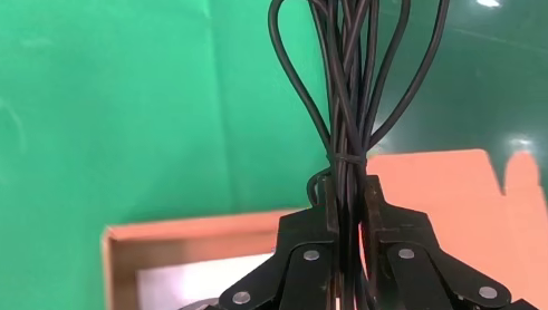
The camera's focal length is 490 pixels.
(1) How far away does the point at column 88, row 120 sit from the point where this was shot, in millimetres? Return JSON.
Solution: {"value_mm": 396}
(2) Estimate how far the point at column 88, row 120 lies from the point at column 9, row 232 in the physical scene. (Unit: millimetres) Return JSON.
Solution: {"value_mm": 101}
(3) How far is the point at column 303, row 192 from me, looking through this camera, in millimetres? Return JSON.
Solution: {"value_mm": 449}
(4) distance from camera to the point at column 124, row 44, in millimetres? Return JSON.
Solution: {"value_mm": 430}
